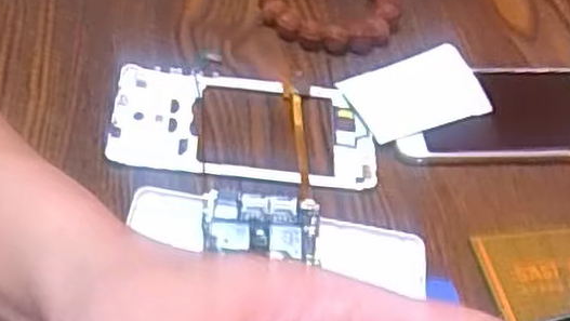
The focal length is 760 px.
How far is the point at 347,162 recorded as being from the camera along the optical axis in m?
0.418

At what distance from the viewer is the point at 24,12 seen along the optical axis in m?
0.452

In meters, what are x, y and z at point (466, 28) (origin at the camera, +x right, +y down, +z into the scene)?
(0.112, -0.082, 0.492)

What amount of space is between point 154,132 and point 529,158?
20.5 cm

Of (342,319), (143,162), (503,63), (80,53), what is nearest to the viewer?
(342,319)

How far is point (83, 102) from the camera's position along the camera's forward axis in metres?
0.414

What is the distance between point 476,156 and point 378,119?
5.5 centimetres

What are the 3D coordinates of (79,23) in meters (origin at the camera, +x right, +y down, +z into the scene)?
(-0.126, -0.084, 0.454)

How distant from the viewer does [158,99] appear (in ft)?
1.383

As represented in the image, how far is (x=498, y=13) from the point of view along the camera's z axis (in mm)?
503

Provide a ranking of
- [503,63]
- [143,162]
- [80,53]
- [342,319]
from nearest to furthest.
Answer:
1. [342,319]
2. [143,162]
3. [80,53]
4. [503,63]

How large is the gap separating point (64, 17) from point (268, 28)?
127 millimetres

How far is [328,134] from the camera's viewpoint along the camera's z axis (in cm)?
43.1

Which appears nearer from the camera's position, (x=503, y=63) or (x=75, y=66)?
(x=75, y=66)

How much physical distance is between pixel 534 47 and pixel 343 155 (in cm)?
15.9

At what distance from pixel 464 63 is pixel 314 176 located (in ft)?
0.403

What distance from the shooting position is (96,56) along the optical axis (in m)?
0.437

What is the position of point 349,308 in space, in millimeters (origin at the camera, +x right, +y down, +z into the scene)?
(16, 37, 199)

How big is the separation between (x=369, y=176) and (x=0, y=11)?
0.243 metres

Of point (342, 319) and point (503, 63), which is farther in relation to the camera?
point (503, 63)

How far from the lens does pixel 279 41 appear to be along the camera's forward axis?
1.545 ft

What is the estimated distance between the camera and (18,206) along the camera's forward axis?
250 mm
